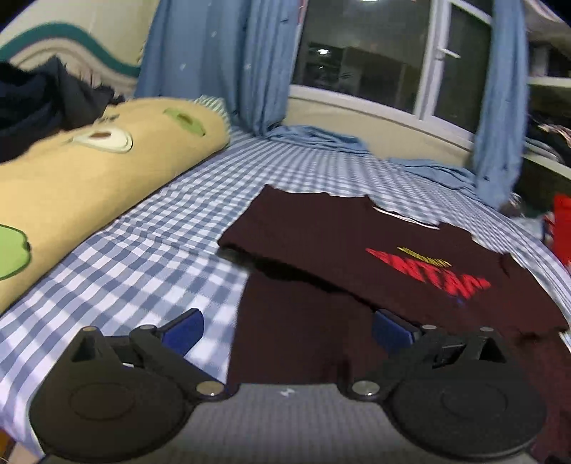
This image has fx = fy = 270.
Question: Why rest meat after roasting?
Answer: Resting lets the juices settle back into the meat so it stays moist when cut.

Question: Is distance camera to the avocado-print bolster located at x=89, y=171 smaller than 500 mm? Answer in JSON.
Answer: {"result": true}

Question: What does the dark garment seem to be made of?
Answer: It seems to be made of soft fabric.

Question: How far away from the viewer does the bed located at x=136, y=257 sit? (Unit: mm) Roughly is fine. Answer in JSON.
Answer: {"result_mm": 295}

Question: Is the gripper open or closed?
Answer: It's open.

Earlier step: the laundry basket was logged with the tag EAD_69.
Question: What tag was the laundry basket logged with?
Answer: The laundry basket was logged with the tag EAD_69.

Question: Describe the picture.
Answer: A dark brown garment with red lettering lies on a bed with a blue-and-white checked sheet, with a yellow bolster to the left, blue curtains by a window behind, and a black gripper in front.

